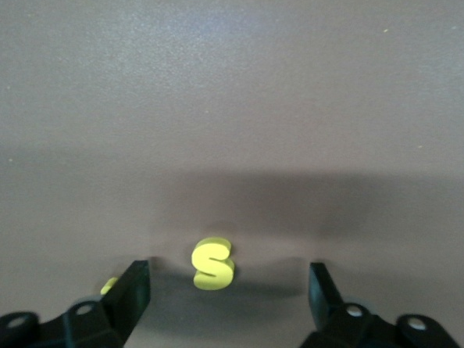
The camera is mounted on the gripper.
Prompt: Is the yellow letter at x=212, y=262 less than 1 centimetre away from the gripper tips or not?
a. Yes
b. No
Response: b. No

